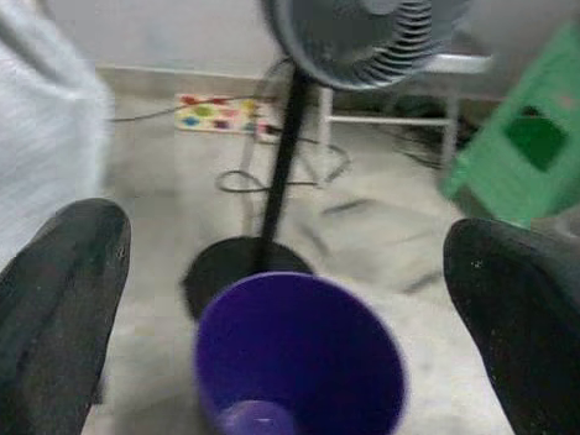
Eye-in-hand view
Input: In this picture, how far from the camera is the spot at column 574, row 30 in centimetres? Answer in a sentence.
Output: From the lens, the spot at column 574, row 30 is about 108.0 centimetres away.
Input: Which one is more distant from the lens: the spot at column 553, row 339 or the spot at column 353, row 3? Answer in a sentence.
Output: Of the spot at column 553, row 339 and the spot at column 353, row 3, the one sitting further away is the spot at column 353, row 3.
Input: Let me know the depth of the spot at column 353, row 40. I need it in centimetres. Answer in a sentence.
Output: The camera sees the spot at column 353, row 40 at a depth of 58.5 centimetres.
Input: What's the distance to the spot at column 495, row 209 from the camera position in centimetres? Answer in a sentence.
Output: The image puts the spot at column 495, row 209 at a depth of 127.1 centimetres.
Input: Need depth of the spot at column 339, row 293 from the camera. I need it in centimetres. Answer in a sentence.
Output: From the lens, the spot at column 339, row 293 is about 72.5 centimetres away.
Input: What distance is the spot at column 452, row 255 from the camera at in centimetres? Answer in a sentence.
Output: The spot at column 452, row 255 sits 10.4 centimetres from the camera.
